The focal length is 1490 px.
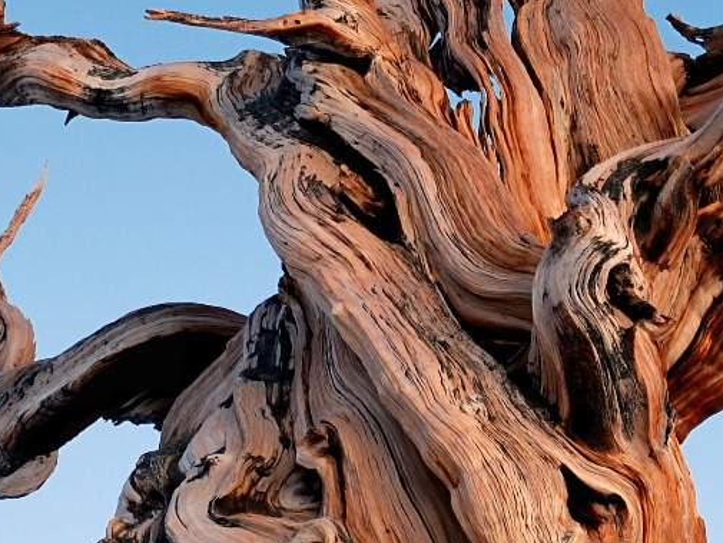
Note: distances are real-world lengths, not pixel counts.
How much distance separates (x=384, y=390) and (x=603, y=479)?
0.85 meters

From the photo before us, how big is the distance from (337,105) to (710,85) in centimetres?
179

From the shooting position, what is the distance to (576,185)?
544cm

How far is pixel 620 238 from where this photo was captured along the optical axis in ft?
16.8

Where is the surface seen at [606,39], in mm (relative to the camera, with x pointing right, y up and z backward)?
(1079, 1016, -6599)

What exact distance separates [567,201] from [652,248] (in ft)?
1.30

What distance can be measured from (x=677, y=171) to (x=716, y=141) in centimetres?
18

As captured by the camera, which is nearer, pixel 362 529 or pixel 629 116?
pixel 362 529

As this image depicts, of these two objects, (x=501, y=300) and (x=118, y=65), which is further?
(x=118, y=65)

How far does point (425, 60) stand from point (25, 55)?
1.85 m

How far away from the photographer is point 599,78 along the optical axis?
6558mm

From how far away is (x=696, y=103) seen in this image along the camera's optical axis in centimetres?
673

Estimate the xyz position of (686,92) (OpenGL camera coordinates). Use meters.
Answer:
(1.49, 0.82, -6.82)

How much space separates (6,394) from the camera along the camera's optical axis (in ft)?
23.7

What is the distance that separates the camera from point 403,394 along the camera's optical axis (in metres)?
5.29

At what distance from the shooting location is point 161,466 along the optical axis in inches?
240

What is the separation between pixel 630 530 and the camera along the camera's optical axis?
17.1 feet

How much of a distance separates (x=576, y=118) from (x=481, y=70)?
47 cm

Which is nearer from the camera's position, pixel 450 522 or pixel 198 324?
pixel 450 522

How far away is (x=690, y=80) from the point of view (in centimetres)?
691

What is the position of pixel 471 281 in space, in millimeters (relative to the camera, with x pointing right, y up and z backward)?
(422, -39, -5690)
